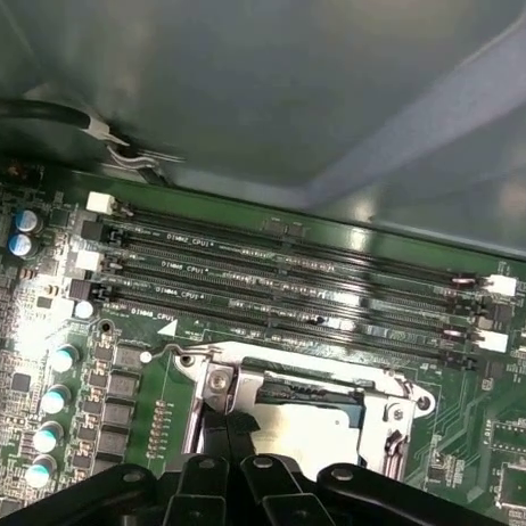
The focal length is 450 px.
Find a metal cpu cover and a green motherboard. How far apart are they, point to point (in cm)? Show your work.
Metal cpu cover: pixel (370, 435), depth ~ 16.7 cm
Green motherboard: pixel (200, 269), depth ~ 17.1 cm
Gap across the image ~ 8.8 cm
Depth gap = 17.1 - 16.7 = 0.4 cm
Straight-line distance = sqrt(gap across the image**2 + depth gap**2) = sqrt(8.8**2 + 0.4**2) = 8.8 cm
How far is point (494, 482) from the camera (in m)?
0.176
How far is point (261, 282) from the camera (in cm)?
17.3
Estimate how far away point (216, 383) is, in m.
0.166
